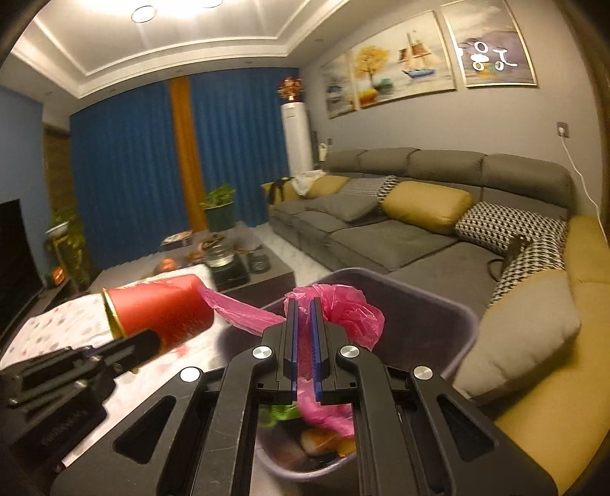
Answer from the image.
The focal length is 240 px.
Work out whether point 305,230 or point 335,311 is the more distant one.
Point 305,230
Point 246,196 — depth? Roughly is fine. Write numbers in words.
Eleven feet
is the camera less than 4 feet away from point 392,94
No
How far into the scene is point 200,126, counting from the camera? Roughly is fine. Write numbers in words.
Nine feet
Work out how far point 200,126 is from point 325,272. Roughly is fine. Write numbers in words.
Nine feet
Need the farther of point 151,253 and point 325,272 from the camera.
Point 151,253
